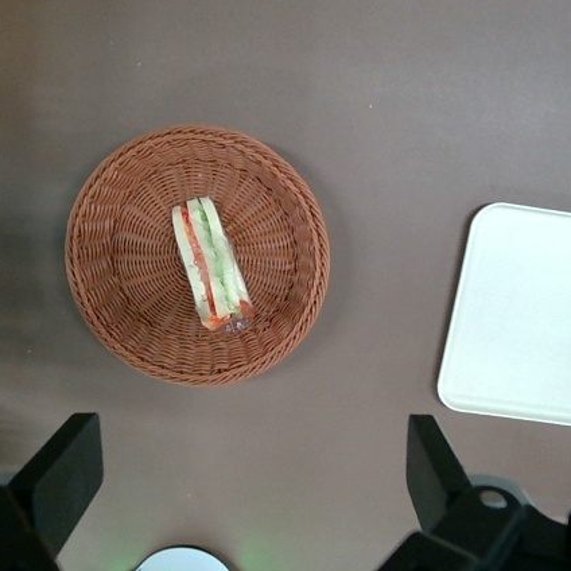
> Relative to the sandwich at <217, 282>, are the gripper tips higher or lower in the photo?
lower
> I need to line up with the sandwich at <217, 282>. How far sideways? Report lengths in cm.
left by 6.7 centimeters
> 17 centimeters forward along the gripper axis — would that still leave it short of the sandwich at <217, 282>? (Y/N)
Y
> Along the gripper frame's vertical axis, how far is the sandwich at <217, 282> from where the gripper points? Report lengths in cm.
down by 3.6 centimeters
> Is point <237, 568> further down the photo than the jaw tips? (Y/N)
Y
